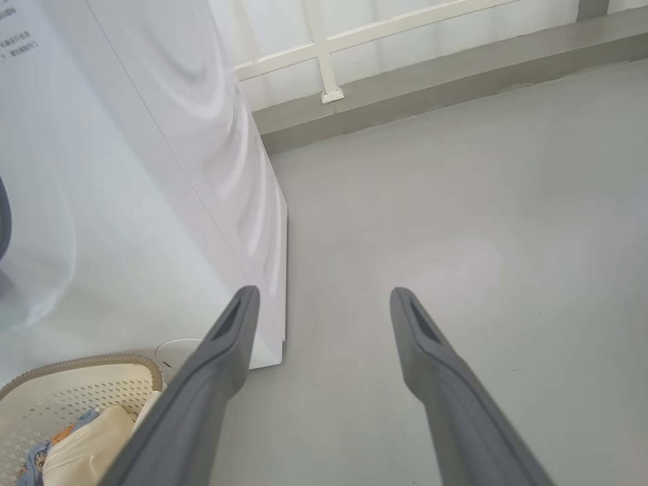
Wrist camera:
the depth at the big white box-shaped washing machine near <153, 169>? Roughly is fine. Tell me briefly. 0.29 metres.
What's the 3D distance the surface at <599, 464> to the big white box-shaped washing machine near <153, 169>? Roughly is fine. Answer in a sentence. The distance is about 0.54 metres.
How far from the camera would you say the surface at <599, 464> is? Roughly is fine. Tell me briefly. 0.34 metres, roughly.
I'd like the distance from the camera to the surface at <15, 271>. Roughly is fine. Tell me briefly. 0.36 metres.
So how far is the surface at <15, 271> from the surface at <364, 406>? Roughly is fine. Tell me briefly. Approximately 0.46 metres.
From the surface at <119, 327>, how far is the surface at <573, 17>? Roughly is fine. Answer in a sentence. I'd say 1.58 metres.
